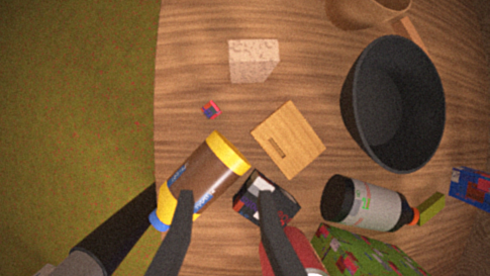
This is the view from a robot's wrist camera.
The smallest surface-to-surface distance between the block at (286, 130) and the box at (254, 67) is 0.037 meters.
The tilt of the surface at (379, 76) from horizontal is 2 deg.
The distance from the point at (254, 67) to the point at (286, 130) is 0.097 meters.
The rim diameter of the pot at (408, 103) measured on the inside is 0.161 meters.
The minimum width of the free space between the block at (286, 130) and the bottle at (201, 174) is 0.024 meters.
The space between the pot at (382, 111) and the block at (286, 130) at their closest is 0.037 meters.
